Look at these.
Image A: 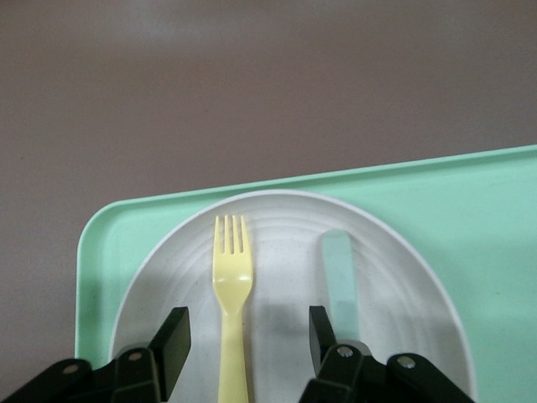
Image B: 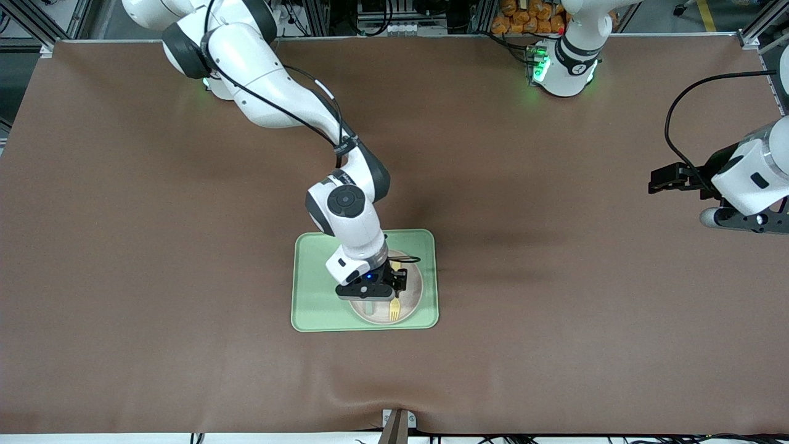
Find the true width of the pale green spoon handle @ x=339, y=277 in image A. approximately 1.6 centimetres
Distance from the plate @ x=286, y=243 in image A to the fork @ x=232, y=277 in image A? approximately 4.0 centimetres
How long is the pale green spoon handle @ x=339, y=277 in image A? approximately 6.1 centimetres
